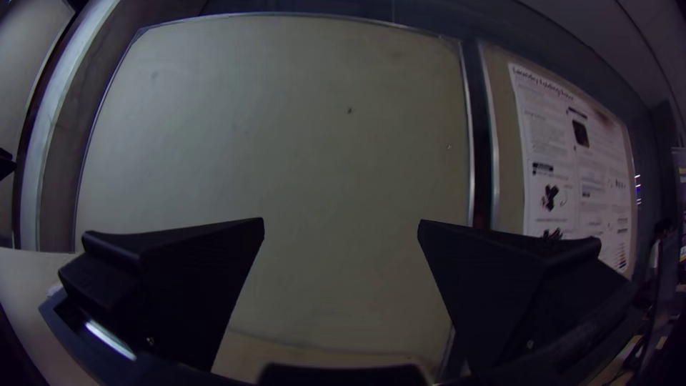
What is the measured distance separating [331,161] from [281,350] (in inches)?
20.50

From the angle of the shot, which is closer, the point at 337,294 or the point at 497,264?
the point at 497,264

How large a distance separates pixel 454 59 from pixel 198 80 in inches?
36.12

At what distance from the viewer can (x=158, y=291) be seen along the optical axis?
0.139 ft

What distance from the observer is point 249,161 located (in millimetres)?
653

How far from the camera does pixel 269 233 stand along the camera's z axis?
603 mm

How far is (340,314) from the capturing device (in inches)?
21.58

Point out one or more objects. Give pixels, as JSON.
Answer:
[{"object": "printed poster", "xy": [572, 164]}]

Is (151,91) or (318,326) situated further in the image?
(151,91)

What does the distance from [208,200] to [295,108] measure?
369 millimetres

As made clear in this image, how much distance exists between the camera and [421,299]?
561 millimetres

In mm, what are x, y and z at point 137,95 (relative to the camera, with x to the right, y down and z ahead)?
(-815, -271, 701)

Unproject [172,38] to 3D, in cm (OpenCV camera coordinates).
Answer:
(-73.3, -54.2, 77.5)

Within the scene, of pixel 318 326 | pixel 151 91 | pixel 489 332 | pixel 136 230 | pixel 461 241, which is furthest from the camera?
pixel 151 91

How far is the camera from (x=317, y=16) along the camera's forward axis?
805 mm

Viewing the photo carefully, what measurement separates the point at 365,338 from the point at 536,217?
25.16 inches

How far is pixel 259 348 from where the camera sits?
44.7cm

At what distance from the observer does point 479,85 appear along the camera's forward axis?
73.6cm
